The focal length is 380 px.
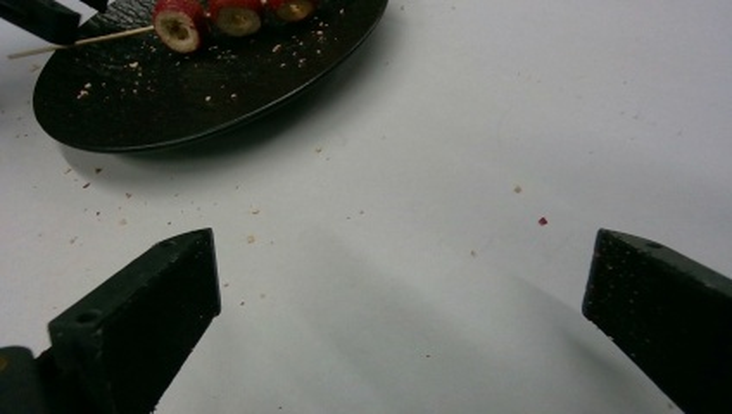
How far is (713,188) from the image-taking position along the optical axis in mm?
122

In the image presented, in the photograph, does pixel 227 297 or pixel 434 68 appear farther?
pixel 434 68

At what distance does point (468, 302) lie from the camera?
11.7 centimetres

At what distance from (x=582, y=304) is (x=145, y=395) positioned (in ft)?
0.35

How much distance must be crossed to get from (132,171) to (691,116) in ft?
0.80

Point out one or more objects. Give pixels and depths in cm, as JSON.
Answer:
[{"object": "plate", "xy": [214, 95], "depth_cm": 19.0}]

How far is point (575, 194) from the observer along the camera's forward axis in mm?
131

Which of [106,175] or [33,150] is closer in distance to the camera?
[106,175]

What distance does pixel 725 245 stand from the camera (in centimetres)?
11.1

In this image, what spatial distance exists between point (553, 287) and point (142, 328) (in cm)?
10.8

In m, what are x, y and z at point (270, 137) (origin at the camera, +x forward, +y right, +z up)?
(0.180, -0.046, 0.033)

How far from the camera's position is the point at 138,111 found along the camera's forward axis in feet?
0.64

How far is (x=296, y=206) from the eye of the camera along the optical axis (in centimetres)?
15.3

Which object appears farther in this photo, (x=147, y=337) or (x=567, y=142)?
(x=567, y=142)

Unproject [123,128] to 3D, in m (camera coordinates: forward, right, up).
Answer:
(0.178, -0.115, 0.037)

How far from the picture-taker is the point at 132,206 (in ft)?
0.56

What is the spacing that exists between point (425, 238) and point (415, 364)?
43mm

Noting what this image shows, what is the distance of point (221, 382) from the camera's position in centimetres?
11.7
